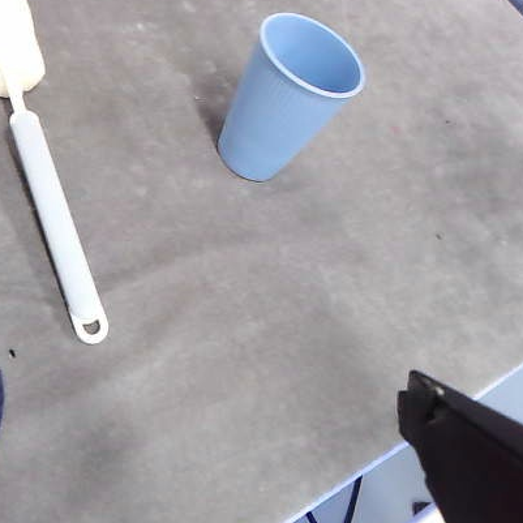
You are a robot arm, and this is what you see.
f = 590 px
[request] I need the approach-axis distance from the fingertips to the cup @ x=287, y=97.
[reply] 11.9 inches
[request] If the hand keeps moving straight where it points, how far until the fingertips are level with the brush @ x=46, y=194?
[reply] 9.8 inches
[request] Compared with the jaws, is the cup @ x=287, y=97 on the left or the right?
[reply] right
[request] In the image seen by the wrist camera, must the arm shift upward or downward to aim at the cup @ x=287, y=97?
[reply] up
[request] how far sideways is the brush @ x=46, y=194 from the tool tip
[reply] left 3.9 inches
